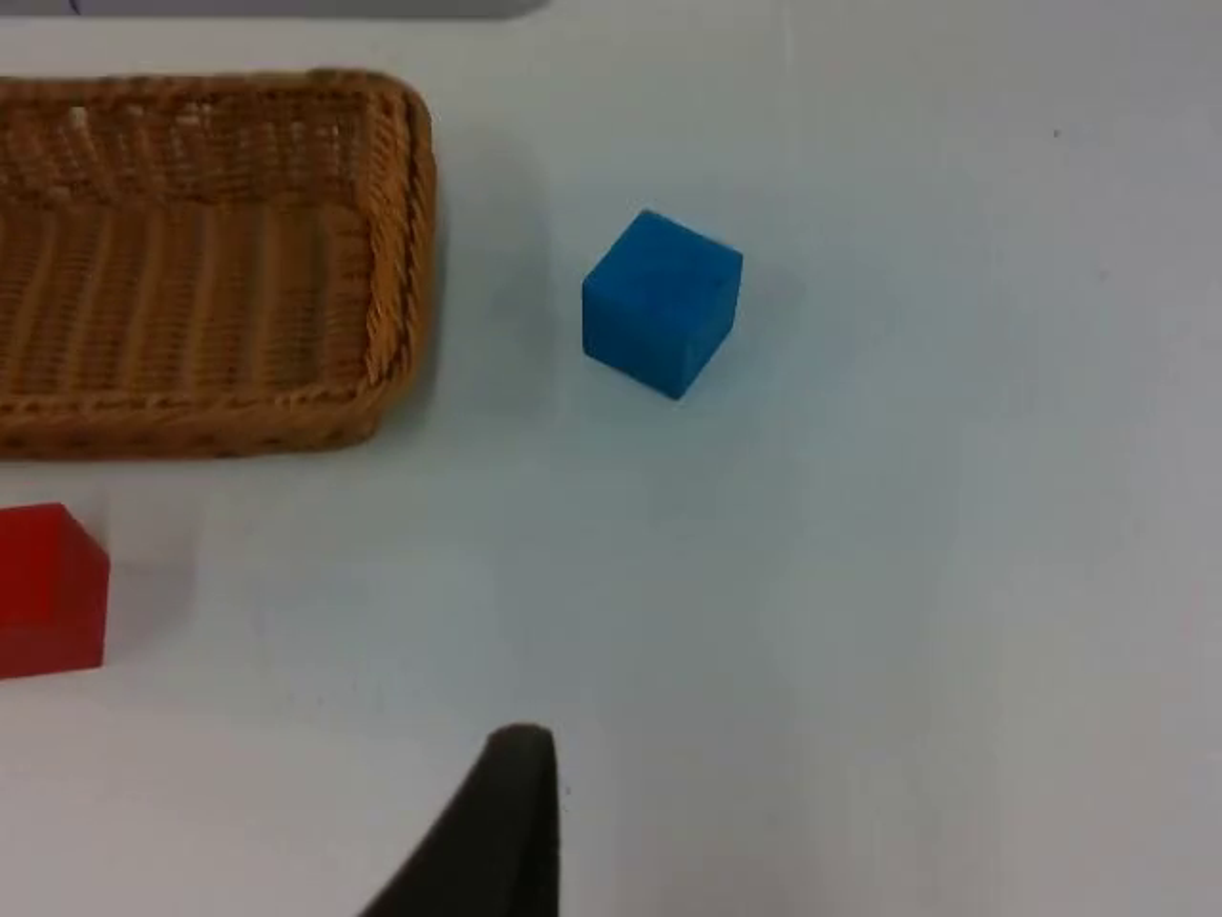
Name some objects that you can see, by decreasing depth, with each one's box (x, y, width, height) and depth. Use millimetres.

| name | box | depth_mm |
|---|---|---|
| brown wicker basket | [0, 71, 435, 387] | 530 |
| blue cube | [582, 210, 161, 189] | 473 |
| red cube | [0, 504, 109, 174] | 409 |

